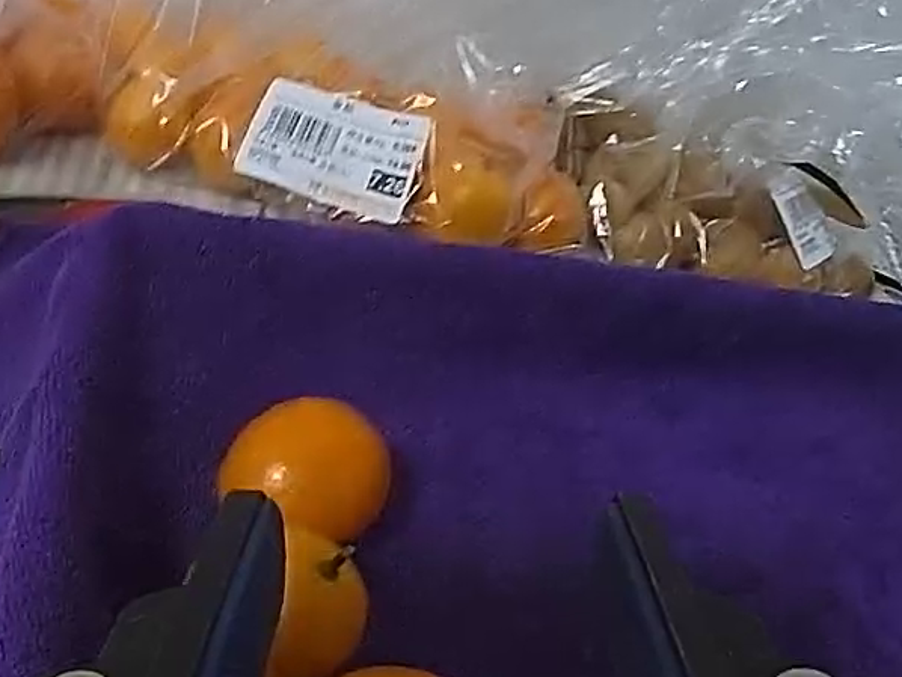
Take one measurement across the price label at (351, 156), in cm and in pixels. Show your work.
Physical size ~ 5.9 cm
Edge pixels: (247, 126), (421, 176)
Apparent size = sqrt((421 - 247)**2 + (176 - 126)**2) = 181 px
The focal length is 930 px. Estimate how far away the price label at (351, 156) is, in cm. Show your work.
Depth = focal length * physical size / apparent size = 930 * 5.9 / 181 = 30.3 cm
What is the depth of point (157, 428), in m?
0.189
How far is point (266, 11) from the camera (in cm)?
31.0
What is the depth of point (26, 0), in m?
0.300
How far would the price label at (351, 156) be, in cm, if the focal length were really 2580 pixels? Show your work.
Depth = focal length * physical size / apparent size = 2580 * 5.9 / 181 = 84.1 cm
